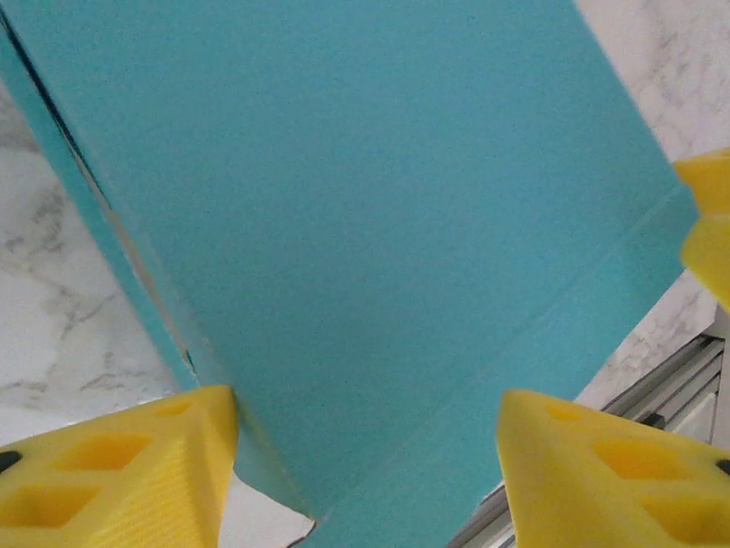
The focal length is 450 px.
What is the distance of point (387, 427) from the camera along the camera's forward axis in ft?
0.337

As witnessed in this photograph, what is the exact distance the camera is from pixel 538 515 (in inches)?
2.94

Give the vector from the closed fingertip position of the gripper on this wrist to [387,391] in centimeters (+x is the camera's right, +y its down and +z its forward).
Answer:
(0.5, -0.2, 1.0)

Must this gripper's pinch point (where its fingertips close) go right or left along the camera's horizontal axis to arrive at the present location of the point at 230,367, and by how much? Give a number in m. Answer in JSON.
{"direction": "left", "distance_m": 0.029}

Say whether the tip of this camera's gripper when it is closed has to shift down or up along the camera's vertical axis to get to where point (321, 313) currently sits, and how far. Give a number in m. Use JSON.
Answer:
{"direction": "up", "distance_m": 0.020}

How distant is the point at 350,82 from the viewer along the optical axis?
12.1 centimetres

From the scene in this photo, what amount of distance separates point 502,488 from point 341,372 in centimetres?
25.7

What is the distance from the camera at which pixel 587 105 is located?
0.163 metres

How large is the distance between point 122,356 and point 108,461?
0.075 m

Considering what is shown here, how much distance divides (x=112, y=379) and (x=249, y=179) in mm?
84

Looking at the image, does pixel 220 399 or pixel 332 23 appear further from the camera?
pixel 332 23

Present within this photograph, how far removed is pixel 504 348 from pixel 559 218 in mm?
50

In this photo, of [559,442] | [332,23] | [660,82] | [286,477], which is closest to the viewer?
[559,442]

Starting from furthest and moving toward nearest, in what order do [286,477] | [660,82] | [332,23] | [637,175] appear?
[660,82], [637,175], [332,23], [286,477]

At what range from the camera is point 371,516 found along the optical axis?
9.6cm

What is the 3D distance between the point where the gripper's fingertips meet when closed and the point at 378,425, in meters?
0.009

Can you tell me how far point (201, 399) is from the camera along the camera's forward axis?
0.273ft

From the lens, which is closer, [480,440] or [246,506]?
[480,440]

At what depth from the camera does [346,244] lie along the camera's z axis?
0.110 meters

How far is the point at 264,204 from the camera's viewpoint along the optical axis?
10.4 centimetres

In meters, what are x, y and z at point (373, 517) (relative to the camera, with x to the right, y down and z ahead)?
(0.002, 0.053, 0.097)

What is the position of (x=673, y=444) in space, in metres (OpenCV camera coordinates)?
(0.048, 0.026, 0.068)

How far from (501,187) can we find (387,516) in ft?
0.312

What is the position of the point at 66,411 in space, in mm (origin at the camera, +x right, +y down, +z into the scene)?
(-89, 42, 133)

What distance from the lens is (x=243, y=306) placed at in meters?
0.097
